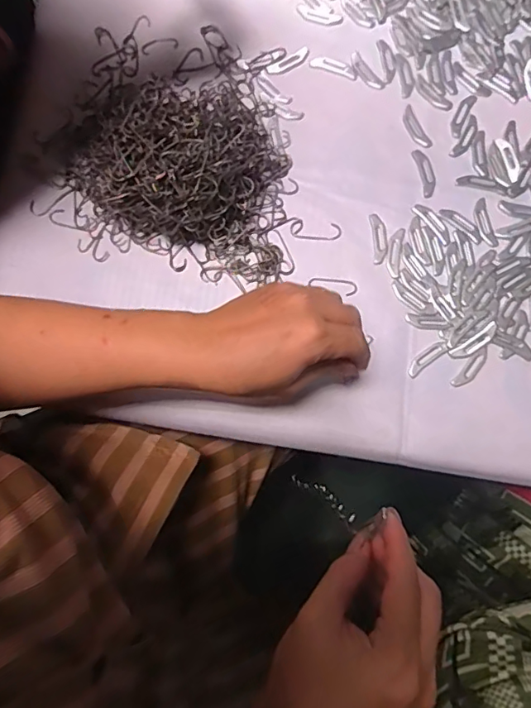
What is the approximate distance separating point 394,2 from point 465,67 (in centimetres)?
9.4

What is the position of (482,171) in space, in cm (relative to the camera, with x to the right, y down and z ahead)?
(19.1, -16.1, 44.8)

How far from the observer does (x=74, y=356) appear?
1.046 ft

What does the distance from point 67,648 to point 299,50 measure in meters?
0.502

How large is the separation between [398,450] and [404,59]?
355 millimetres

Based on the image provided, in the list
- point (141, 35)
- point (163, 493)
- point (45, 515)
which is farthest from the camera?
point (141, 35)

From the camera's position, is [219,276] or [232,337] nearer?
[232,337]

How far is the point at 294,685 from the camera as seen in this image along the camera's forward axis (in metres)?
0.247

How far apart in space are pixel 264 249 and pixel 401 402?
6.81 inches

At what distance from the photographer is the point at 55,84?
1.528 feet

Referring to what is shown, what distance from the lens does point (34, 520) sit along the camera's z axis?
0.262m

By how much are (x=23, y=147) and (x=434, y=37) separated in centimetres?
38.7

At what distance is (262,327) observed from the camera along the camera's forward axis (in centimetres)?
31.0

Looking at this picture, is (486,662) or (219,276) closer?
(486,662)

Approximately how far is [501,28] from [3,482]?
1.809ft

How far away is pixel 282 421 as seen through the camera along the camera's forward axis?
0.414 metres

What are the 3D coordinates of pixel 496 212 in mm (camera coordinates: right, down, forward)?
(200, -123, 440)

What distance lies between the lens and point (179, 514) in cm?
46.5

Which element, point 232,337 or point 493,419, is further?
point 493,419

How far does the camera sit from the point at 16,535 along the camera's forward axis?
9.63 inches

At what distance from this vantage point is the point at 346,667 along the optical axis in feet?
0.772

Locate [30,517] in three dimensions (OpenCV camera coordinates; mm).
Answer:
(-121, 84, 262)

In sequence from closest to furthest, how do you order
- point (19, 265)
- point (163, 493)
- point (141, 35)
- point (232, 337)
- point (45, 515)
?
point (45, 515) → point (232, 337) → point (163, 493) → point (19, 265) → point (141, 35)
